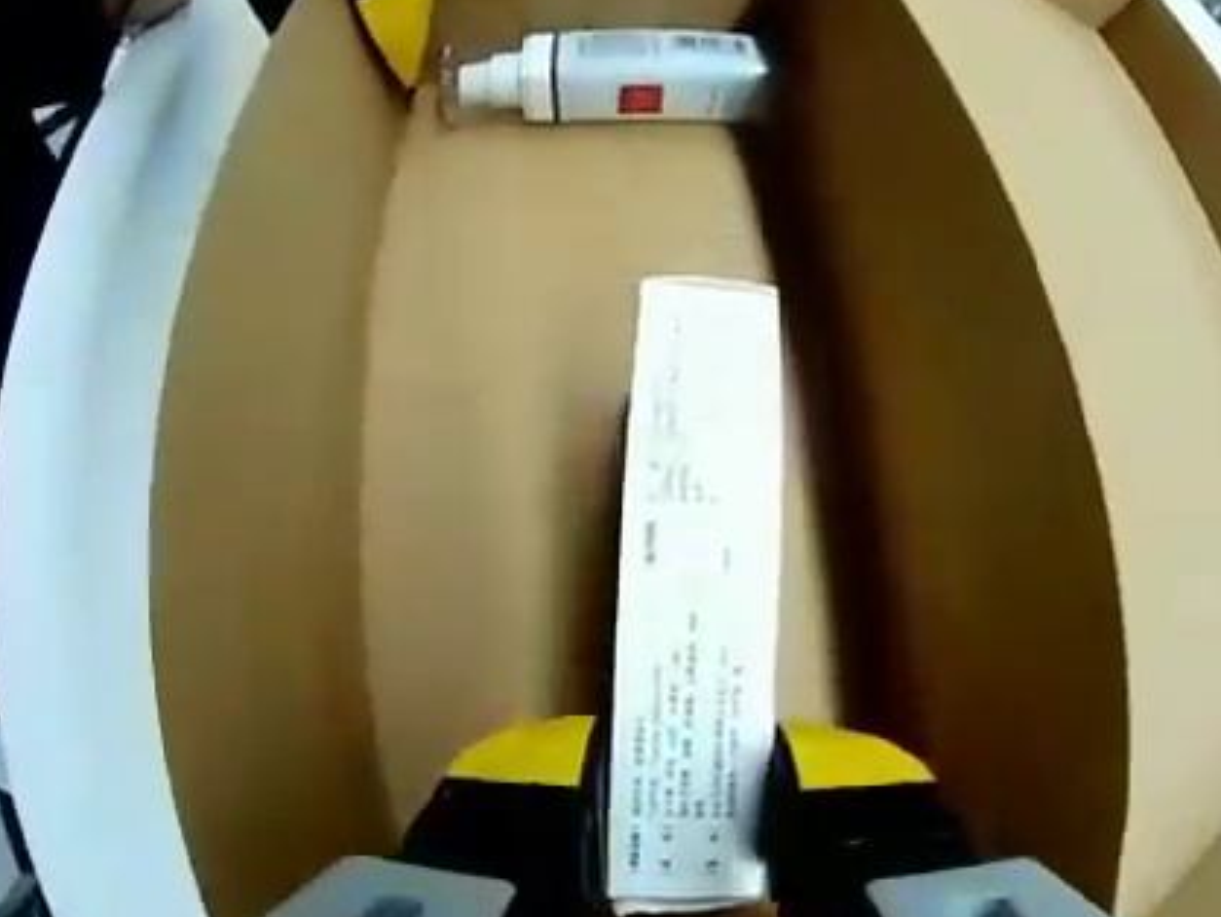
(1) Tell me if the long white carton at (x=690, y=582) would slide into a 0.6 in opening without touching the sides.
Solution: no
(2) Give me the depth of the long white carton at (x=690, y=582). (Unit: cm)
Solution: I'd estimate 10.5 cm.
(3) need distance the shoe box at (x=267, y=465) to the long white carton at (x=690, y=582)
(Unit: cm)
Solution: The distance is about 9.4 cm.
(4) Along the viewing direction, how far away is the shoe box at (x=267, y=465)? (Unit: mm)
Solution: 115 mm or so.
